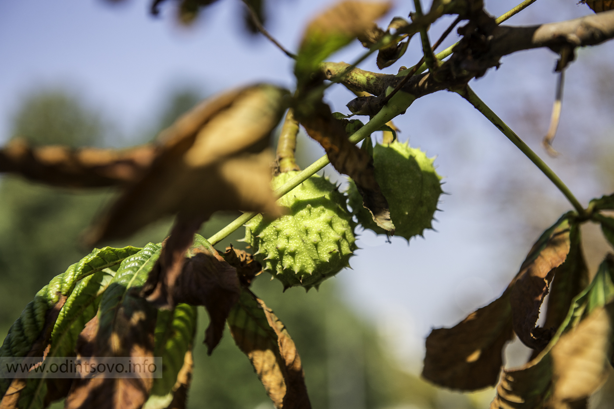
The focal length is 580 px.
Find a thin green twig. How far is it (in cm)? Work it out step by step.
Position in the image: (318, 165)
Opposite edges: (211, 242), (408, 101)
Span in the image = sqrt((408 - 211)**2 + (242 - 101)**2) = 242 px
Physical span ~ 9.7 cm
Depth = focal length * physical span / span in the image = 580 * 9.7 / 242 = 23.2 cm
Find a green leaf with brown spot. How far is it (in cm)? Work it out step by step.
Position in the image: (269, 351)
Opposite edges: (241, 291), (300, 407)
Span in the image = sqrt((300 - 241)**2 + (407 - 291)**2) = 130 px
Physical span ~ 6.1 cm
Depth = focal length * physical span / span in the image = 580 * 6.1 / 130 = 27.2 cm
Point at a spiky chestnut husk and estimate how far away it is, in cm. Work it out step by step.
Position in the image: (305, 234)
Opposite edges: (279, 279), (333, 184)
Span in the image = sqrt((333 - 279)**2 + (279 - 184)**2) = 109 px
Physical span ~ 5.4 cm
Depth = focal length * physical span / span in the image = 580 * 5.4 / 109 = 28.7 cm
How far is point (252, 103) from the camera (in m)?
0.165
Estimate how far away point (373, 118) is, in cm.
22.6
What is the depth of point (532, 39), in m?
0.198
